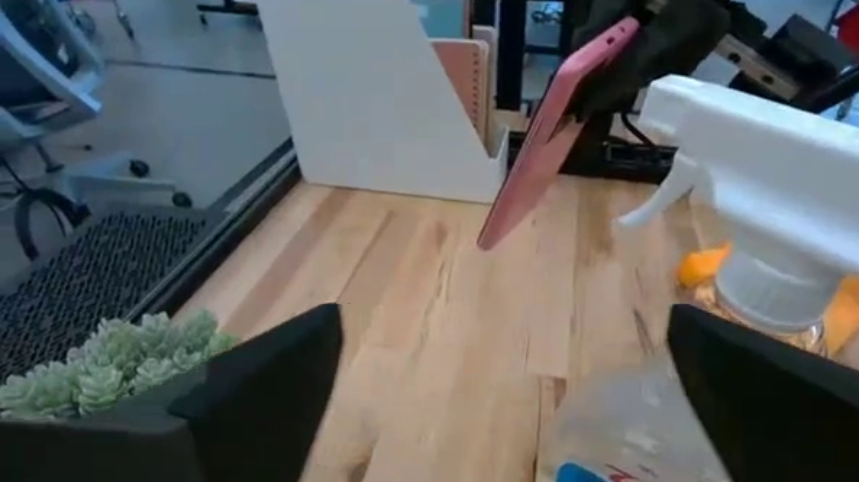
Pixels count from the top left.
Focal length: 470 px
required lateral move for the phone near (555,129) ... right
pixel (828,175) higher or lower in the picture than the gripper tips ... higher
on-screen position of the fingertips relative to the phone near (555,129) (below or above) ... below
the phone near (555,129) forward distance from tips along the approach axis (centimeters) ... 13.7
